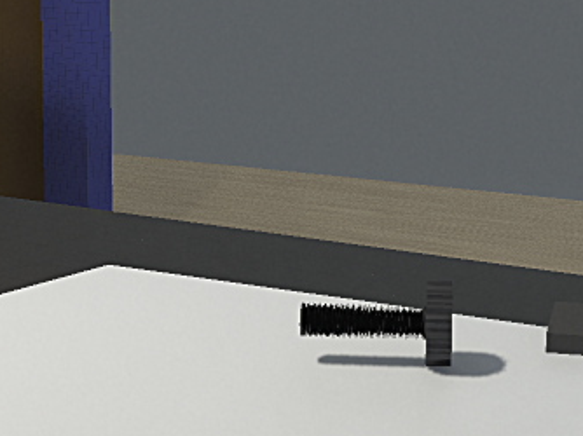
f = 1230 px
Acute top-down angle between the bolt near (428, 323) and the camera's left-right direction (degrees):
7
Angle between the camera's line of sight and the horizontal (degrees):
10
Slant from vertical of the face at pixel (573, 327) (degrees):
89
